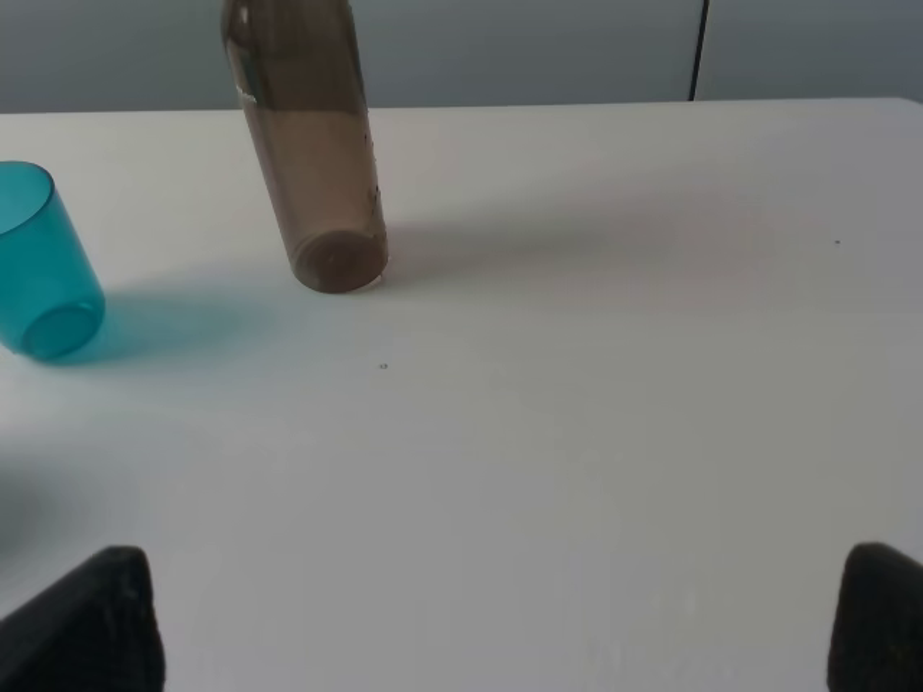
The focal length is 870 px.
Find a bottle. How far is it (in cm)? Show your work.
Location: (306, 144)
Edge pixels: (255, 151), (369, 133)
Size in the image = √((369 - 255)² + (151 - 133)²) = 115 px
True size ≈ 5.8 cm
Distance from the camera = focal length × true size / size in the image = 870 × 5.8 / 115 = 43.9 cm
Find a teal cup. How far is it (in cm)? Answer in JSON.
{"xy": [43, 260], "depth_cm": 43.2}
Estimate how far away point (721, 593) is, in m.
0.368
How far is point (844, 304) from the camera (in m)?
0.489
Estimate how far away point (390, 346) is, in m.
0.471
